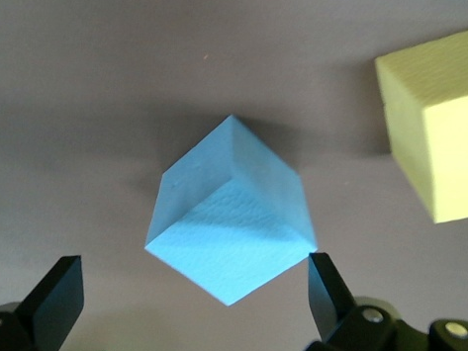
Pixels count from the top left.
(1) How far does the TCP still need to travel forward to reach the level of the loose light blue block at (229, 213)? (in inches)
Solution: 0.4 inches
(2) Horizontal alignment with the loose light blue block at (229, 213) requires moving which way, left or right?
Solution: right
(3) Is the yellowish cube at (460, 121) positioned less than 3 inches from the arm's fingertips? Reply YES or NO.
Solution: NO
(4) Up or down, going by the wrist camera, to point the end effector at the loose light blue block at (229, 213)?
Solution: up
